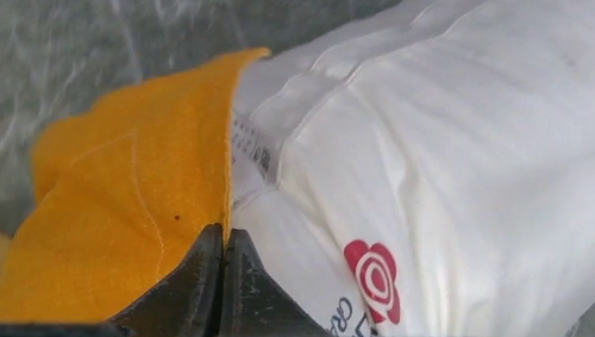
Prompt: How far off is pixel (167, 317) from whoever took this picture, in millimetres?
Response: 81 millimetres.

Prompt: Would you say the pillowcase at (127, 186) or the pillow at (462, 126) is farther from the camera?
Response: The pillow is further away.

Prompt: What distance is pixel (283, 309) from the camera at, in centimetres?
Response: Somewhere near 8.7 centimetres.

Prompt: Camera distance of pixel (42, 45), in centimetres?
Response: 41.6 centimetres from the camera.

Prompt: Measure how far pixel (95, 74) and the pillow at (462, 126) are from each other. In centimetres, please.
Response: Straight line: 30.5 centimetres.

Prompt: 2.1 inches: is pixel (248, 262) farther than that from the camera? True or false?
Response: true

